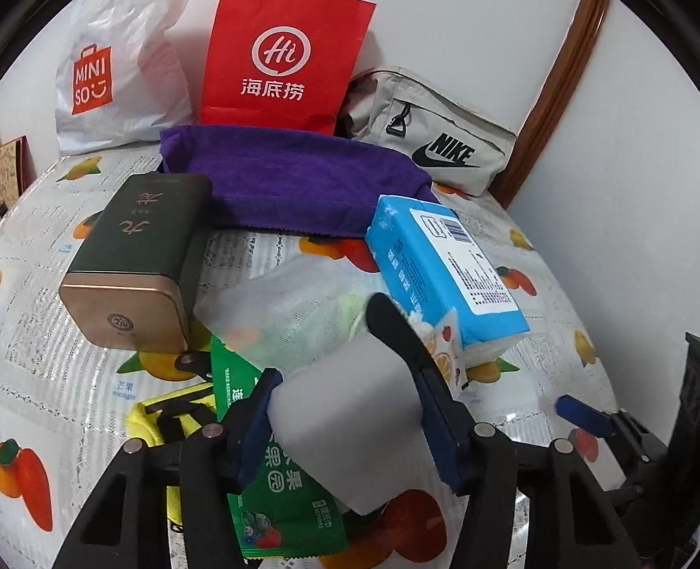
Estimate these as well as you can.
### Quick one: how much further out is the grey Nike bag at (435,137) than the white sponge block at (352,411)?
34.2 cm.

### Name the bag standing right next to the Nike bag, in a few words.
The red Hi paper bag

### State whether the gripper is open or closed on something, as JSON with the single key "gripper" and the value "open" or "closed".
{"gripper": "closed"}

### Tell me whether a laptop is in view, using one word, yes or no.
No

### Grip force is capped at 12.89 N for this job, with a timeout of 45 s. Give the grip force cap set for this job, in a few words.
12.89 N

